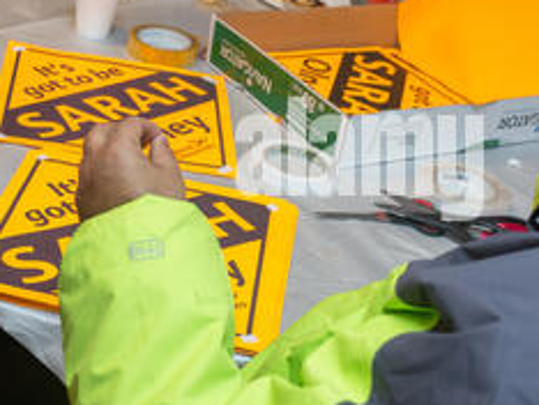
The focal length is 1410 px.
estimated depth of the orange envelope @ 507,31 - 1.71 m
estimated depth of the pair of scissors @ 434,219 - 1.48 m
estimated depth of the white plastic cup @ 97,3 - 1.66 m
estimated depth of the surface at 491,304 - 1.05 m
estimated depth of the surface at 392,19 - 1.76 m
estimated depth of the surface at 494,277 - 1.07 m
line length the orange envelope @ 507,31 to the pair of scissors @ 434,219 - 0.34 m
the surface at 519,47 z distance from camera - 1.69 m
